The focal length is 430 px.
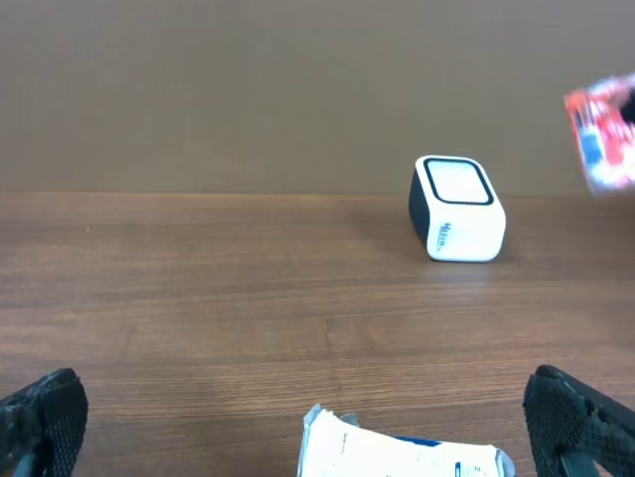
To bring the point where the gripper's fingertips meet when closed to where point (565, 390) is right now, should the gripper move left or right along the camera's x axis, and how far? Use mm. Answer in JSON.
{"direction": "right", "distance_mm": 50}

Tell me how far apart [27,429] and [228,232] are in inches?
17.71

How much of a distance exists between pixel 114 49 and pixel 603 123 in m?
0.515

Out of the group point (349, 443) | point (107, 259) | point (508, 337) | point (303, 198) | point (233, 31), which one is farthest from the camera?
point (303, 198)

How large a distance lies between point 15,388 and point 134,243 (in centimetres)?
21.2

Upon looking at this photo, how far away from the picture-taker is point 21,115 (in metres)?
0.534

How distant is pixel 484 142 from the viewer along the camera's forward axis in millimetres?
639

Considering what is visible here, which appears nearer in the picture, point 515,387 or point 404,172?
point 515,387

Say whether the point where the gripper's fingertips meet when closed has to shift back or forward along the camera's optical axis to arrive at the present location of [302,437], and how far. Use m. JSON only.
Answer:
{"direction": "forward", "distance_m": 0.162}

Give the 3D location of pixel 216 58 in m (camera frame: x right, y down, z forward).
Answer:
(-0.127, -0.224, 0.534)

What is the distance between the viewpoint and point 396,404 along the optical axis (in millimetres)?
313

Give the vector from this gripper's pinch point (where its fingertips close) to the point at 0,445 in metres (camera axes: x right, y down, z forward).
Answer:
(-0.048, -0.001, -0.028)

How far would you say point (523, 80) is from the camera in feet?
1.968

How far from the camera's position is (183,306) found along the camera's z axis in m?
0.390

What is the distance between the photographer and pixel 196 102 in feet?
1.825

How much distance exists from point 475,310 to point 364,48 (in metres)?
0.353

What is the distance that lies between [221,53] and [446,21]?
288 millimetres

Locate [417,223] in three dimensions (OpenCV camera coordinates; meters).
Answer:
(0.123, -0.019, 0.536)

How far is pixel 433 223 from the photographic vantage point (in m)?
0.483

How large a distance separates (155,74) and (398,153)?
0.345 metres

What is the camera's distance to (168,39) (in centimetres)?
51.6

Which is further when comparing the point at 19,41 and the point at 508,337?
the point at 19,41

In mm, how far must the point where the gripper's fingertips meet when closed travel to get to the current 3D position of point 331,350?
269

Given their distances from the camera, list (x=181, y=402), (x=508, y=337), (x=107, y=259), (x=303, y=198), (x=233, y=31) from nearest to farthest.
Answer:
(x=181, y=402)
(x=508, y=337)
(x=107, y=259)
(x=233, y=31)
(x=303, y=198)

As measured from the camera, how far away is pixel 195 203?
580 millimetres

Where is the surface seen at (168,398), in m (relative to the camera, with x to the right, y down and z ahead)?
(-0.105, 0.113, 0.300)
